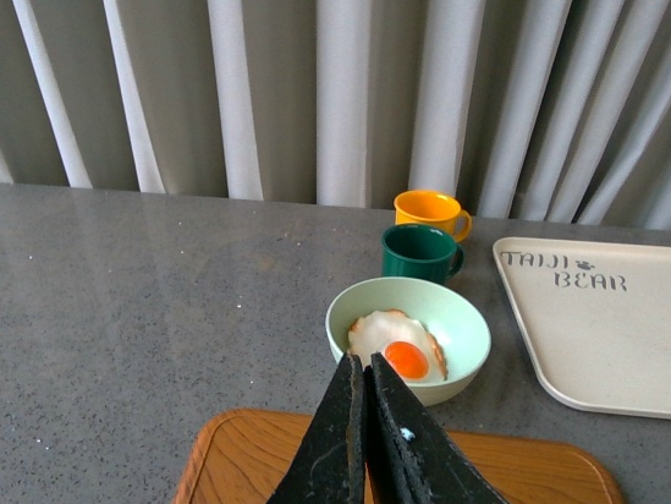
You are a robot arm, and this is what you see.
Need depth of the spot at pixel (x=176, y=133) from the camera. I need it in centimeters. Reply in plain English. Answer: The depth is 67.1 cm.
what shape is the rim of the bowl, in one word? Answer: round
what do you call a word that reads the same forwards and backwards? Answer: a palindrome
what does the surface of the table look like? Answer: it's dark grey with small light and dark speckles all over.
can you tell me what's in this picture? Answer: a gripper points at a pale green bowl with a fried egg in it, with a brown wooden board, two mugs and a cream tray around it on a speckled grey table in front of a curtain.
